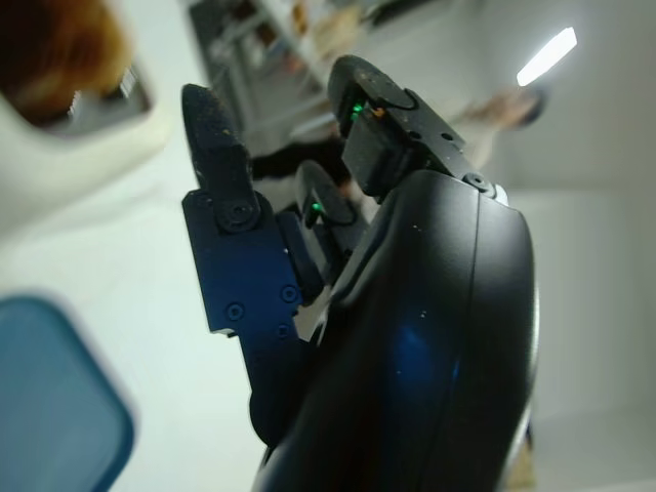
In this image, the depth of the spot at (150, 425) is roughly 30.2 cm.
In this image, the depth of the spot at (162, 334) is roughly 34.5 cm.
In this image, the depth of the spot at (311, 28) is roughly 183.9 cm.
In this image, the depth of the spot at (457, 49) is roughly 353.4 cm.
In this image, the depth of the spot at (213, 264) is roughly 7.3 cm.
